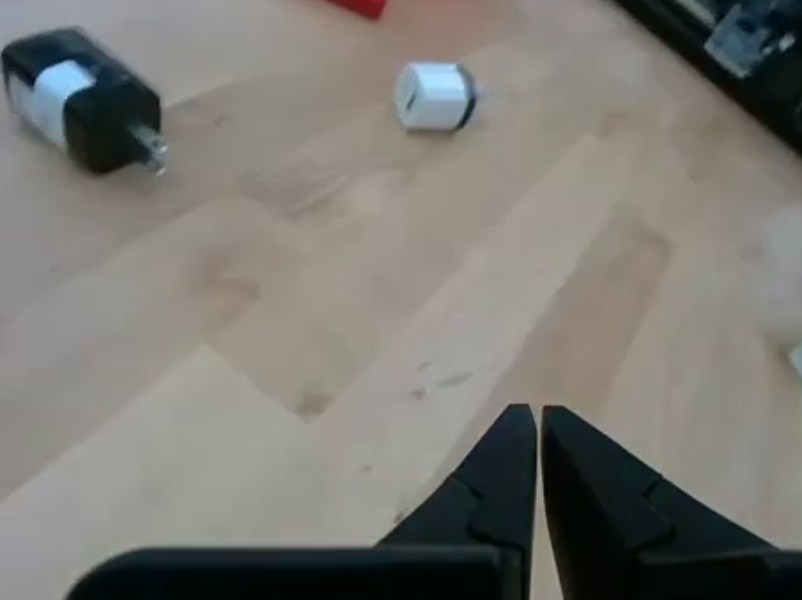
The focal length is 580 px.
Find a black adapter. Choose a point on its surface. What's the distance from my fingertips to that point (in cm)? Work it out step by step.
Where the fingertips would meet: at (535, 425), depth ≈ 11.0 cm
Black adapter: at (78, 96), depth ≈ 19.2 cm
Ahead = object depth - fingertip depth = 19.2 - 11.0 = 8.2 cm
Right of the fingertips ≈ -14.7 cm
Down from the fingertips ≈ -9.7 cm
Straight-line distance = sqrt(ahead^2 + right^2 + down^2) = sqrt(8.2^2 + (-14.7)^2 + (-9.7)^2) = 19.4 cm
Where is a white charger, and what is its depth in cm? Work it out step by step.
Position in the image: (436, 94)
Edges: (395, 96), (477, 96)
Size in pixels = 477 - 395 = 82 px
Actual size ≈ 4.3 cm
Depth = focal length * actual size / size in pixels = 580 * 4.3 / 82 = 30.4 cm
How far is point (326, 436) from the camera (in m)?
0.202
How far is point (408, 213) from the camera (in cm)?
27.8
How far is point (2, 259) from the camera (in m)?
0.185
